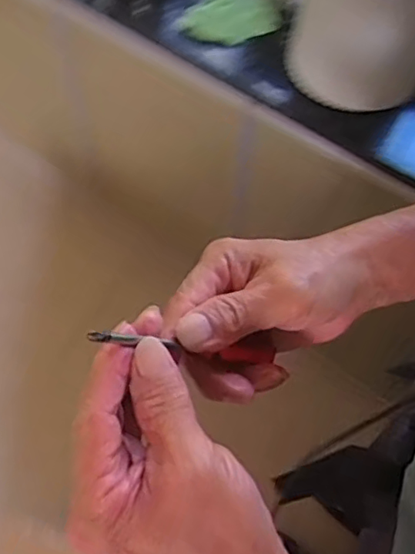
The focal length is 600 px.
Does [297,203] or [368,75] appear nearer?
[368,75]

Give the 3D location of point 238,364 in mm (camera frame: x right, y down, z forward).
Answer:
(17, 46, 342)

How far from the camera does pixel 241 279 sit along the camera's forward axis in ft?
1.089

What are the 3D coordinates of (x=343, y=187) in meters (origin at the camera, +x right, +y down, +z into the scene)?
(0.196, -0.132, 0.865)

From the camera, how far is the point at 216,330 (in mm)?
310

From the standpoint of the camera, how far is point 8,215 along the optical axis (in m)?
1.690

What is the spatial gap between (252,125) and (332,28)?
0.202 m

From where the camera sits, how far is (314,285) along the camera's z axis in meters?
0.318

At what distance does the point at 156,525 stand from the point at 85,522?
0.096 feet

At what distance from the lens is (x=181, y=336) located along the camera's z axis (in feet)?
1.006

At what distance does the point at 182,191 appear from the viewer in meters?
1.100

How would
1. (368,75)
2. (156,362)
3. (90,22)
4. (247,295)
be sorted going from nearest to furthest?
(156,362), (247,295), (368,75), (90,22)

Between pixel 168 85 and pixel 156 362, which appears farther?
pixel 168 85

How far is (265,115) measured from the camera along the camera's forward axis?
32.29 inches

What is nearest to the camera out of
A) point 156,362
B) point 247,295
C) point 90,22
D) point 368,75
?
point 156,362

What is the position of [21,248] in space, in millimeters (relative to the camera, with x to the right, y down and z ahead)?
(-535, -86, 1696)

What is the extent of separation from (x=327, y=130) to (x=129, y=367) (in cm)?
58.9

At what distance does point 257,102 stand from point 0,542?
2.134 feet

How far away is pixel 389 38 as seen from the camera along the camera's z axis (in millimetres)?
683

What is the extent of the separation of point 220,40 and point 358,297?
0.602 metres

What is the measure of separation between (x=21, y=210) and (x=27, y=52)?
0.470 m

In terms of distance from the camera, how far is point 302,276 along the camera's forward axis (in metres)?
0.321

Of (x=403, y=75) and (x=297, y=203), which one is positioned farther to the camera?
(x=297, y=203)
